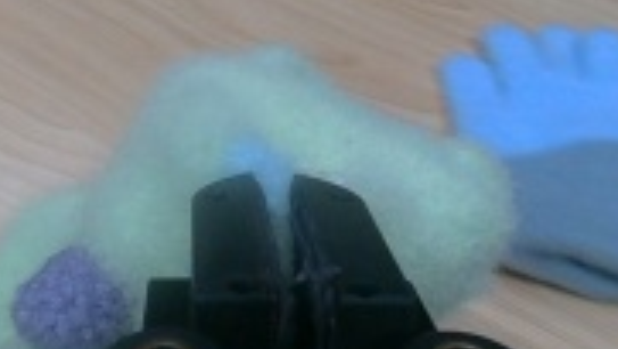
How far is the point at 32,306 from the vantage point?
0.445ft

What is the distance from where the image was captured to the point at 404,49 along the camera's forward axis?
0.312 meters

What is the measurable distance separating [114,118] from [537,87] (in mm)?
158

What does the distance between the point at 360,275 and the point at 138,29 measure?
0.241 metres

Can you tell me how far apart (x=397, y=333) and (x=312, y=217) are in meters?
0.020

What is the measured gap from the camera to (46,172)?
0.793 ft

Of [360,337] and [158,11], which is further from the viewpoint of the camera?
[158,11]

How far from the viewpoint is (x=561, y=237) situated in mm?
233

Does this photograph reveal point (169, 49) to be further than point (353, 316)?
Yes

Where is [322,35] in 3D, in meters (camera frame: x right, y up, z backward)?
(0.004, 0.056, -0.311)

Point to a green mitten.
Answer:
(295, 162)

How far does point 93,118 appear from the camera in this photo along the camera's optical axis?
26.1 centimetres

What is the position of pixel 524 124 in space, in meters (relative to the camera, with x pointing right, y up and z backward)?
(0.075, 0.017, -0.279)

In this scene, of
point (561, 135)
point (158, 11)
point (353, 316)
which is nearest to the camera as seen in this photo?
point (353, 316)

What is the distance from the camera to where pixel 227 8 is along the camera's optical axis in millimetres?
314

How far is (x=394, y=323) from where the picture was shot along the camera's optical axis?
7.5cm

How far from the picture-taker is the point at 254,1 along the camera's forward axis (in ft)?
1.049

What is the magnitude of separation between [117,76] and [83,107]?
0.068 ft
